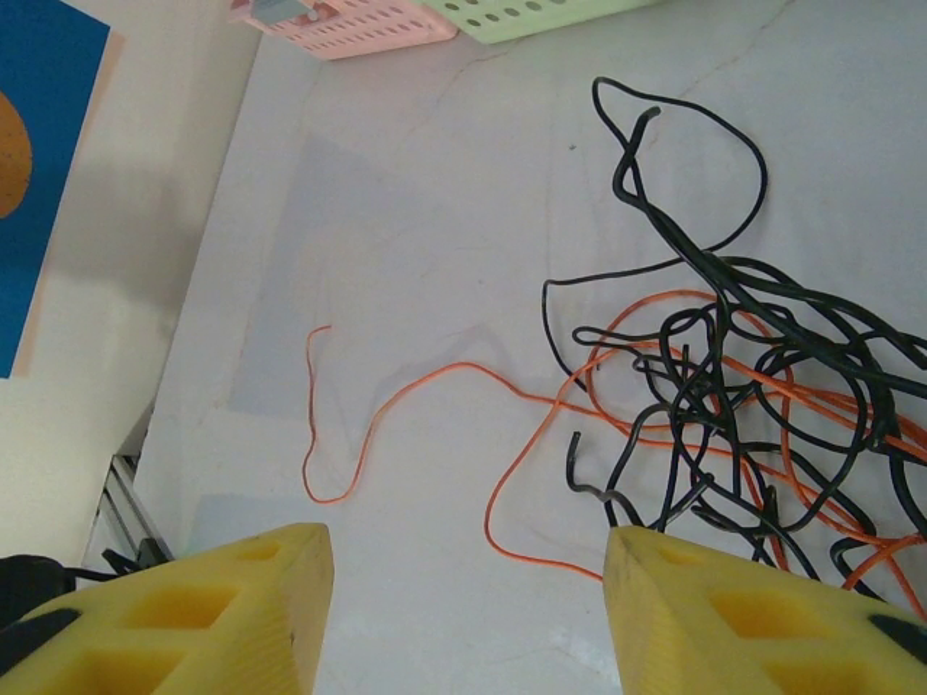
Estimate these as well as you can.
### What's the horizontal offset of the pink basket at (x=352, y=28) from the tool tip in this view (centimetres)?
7.7 centimetres to the left

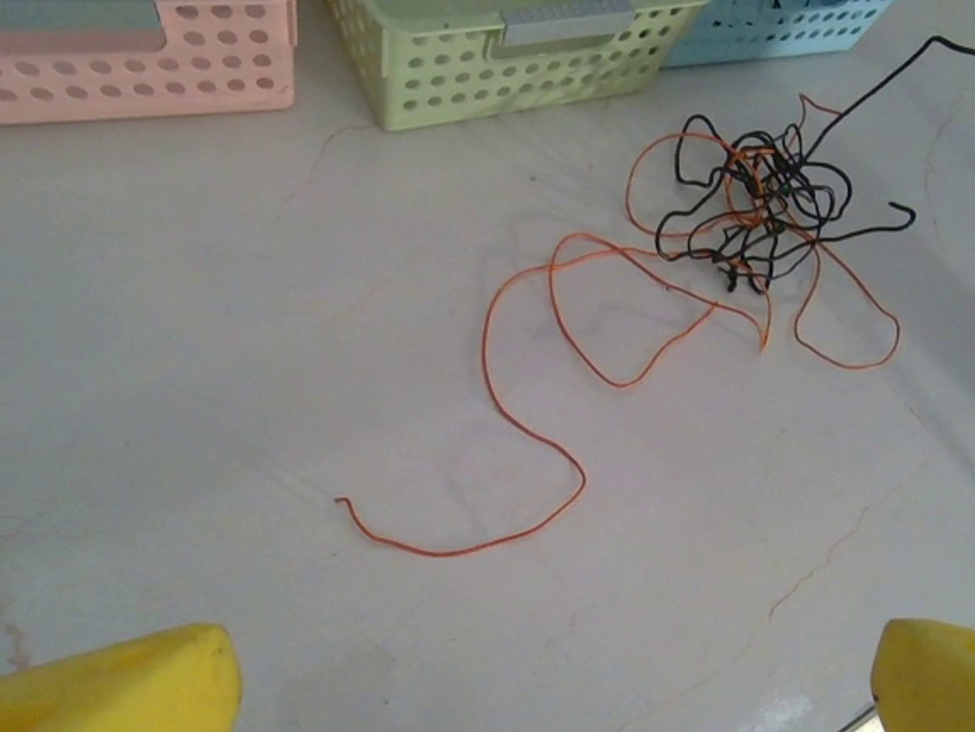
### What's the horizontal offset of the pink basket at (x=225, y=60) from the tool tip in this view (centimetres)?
16.4 centimetres to the left

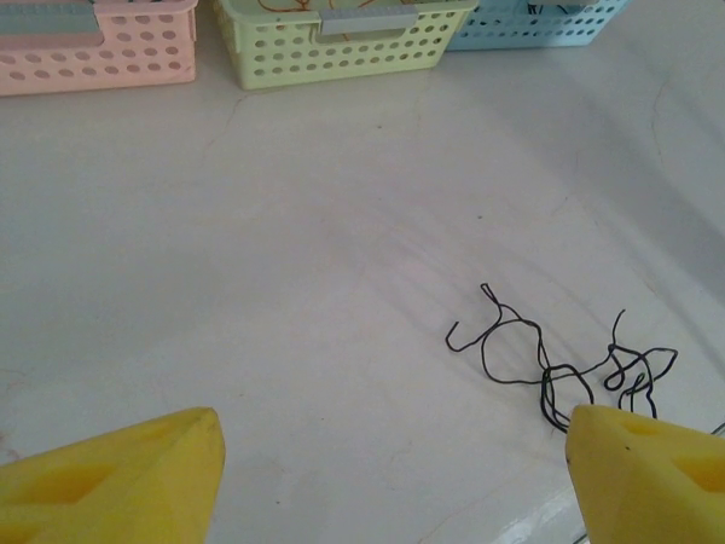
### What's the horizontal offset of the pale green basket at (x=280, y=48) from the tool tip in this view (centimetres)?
8.6 centimetres to the left

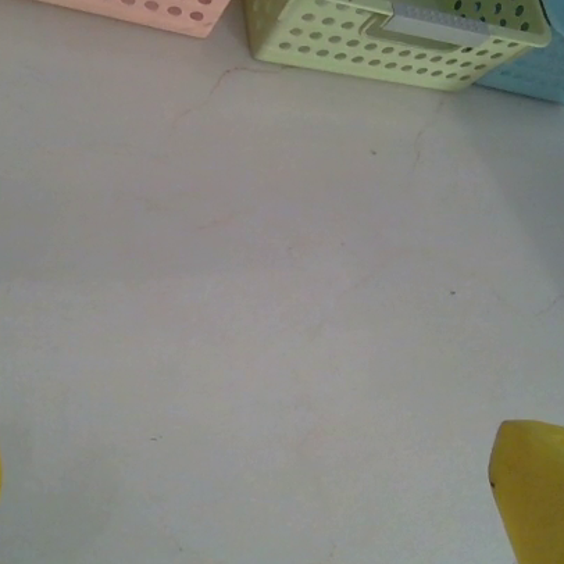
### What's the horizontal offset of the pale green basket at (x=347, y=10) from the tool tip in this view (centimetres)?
6.3 centimetres to the right

